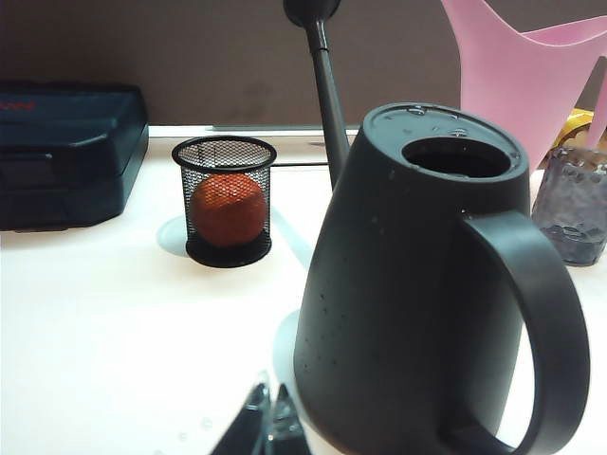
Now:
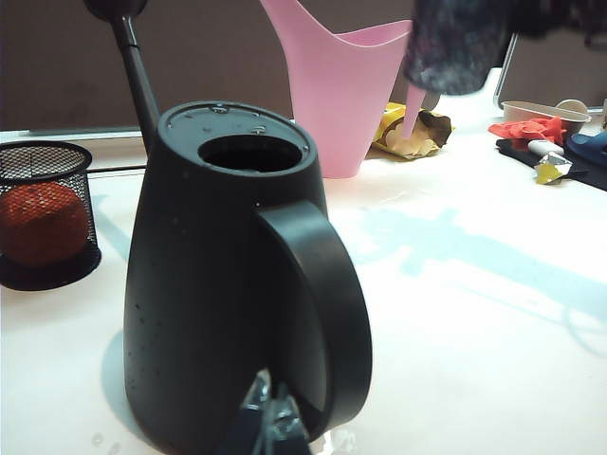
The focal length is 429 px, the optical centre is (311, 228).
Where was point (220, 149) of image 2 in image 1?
[418, 151]
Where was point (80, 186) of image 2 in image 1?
[263, 178]
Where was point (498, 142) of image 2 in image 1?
out of view
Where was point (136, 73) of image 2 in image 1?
[324, 75]
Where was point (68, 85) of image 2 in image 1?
[250, 87]
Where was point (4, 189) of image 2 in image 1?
[204, 177]
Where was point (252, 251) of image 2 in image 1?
[451, 259]
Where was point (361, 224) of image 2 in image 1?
hidden
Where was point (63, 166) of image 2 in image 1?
[249, 159]
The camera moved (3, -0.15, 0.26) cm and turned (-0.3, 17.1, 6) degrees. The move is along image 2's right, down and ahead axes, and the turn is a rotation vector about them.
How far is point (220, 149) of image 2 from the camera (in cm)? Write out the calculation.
Same point in image 1: (418, 151)
Lens distortion: small
Corrected for the turn = (418, 151) rotated by (0.3, -17.1, -6) degrees = (280, 147)
Shift in x = 280 − 220 = 60 px
Pixels from centre = 280 − 311 = -31 px
Depth = (focal length × move right − pixels from centre × move ahead) ÷ shift = (429 × 3 − (-31) × 0.26) ÷ 60 = (1287 − (-8.06)) ÷ 60 = 1295.06 ÷ 60 = 21.6 cm
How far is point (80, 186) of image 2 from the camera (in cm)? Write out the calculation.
Same point in image 1: (263, 178)
Lens distortion: small
Corrected for the turn = (263, 178) rotated by (0.3, -17.1, -6) degrees = (119, 184)
Shift in x = 119 − 80 = 39 px
Pixels from centre = 119 − 311 = -192 px
Depth = (focal length × move right − pixels from centre × move ahead) ÷ shift = (429 × 3 − (-192) × 0.26) ÷ 39 = (1287 − (-49.92)) ÷ 39 = 1336.92 ÷ 39 = 34.3 cm
